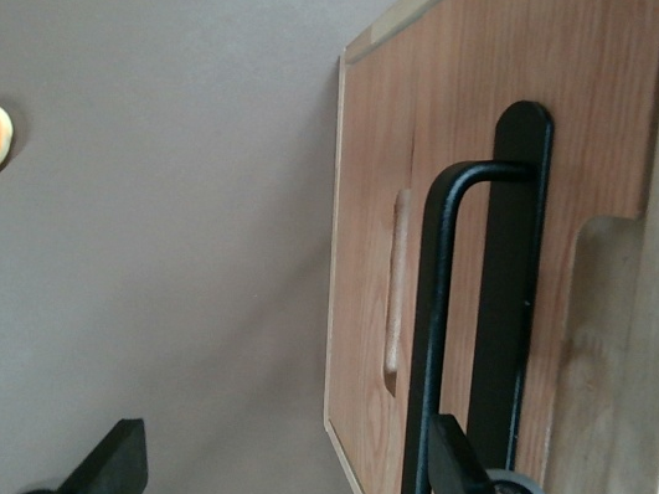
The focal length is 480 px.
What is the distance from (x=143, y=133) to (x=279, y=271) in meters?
0.155

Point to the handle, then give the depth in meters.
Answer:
[426,353], 0.160 meters

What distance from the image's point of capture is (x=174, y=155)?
1.239 ft

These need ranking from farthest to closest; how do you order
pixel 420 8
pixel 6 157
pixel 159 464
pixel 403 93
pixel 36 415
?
1. pixel 159 464
2. pixel 36 415
3. pixel 6 157
4. pixel 403 93
5. pixel 420 8

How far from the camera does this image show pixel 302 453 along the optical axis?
1.466 feet

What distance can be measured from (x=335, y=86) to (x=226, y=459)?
0.341m

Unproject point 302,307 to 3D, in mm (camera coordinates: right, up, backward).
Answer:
(-24, -53, -423)

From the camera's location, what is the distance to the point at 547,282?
0.153m

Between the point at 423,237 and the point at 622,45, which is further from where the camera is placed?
the point at 423,237

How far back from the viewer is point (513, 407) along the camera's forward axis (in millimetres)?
164

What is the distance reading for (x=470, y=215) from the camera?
19.0 cm

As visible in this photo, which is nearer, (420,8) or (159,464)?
(420,8)

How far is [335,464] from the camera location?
0.457 meters

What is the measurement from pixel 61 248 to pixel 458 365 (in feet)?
1.032

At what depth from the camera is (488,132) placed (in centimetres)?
18.6

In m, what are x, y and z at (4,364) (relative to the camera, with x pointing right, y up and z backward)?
(-0.256, -0.092, -0.372)

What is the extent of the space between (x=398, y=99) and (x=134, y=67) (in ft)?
0.696

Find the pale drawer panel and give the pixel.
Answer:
[616,365]

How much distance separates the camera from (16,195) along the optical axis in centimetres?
35.5
